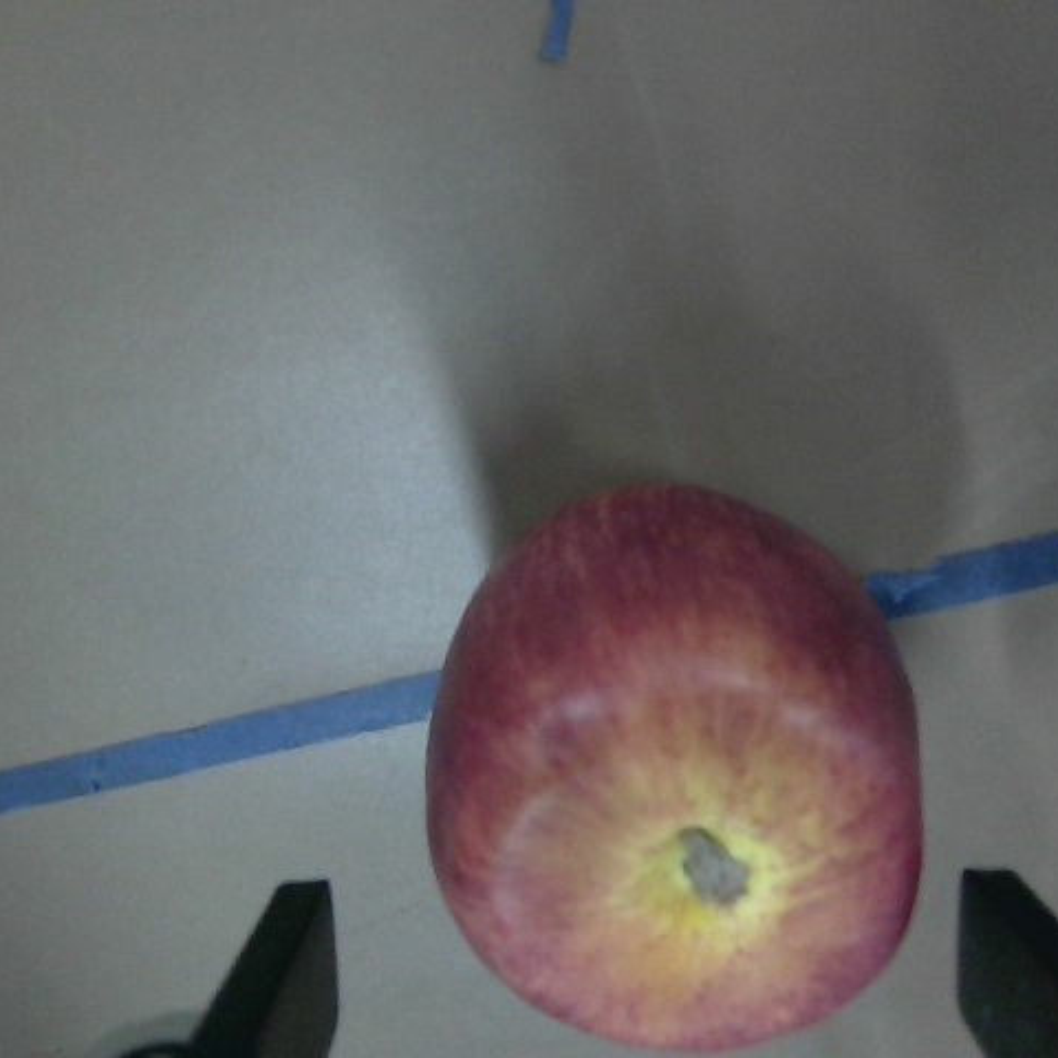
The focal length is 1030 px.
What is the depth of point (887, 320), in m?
0.161
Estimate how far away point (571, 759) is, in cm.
12.6
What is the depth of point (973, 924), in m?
0.141
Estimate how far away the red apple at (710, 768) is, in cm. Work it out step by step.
Real size ~ 6.5 cm
Endpoints: (428, 768), (918, 768)
Size in the image = 918 - 428 = 490 px
Depth = focal length * real size / size in the image = 1030 * 6.5 / 490 = 13.7 cm
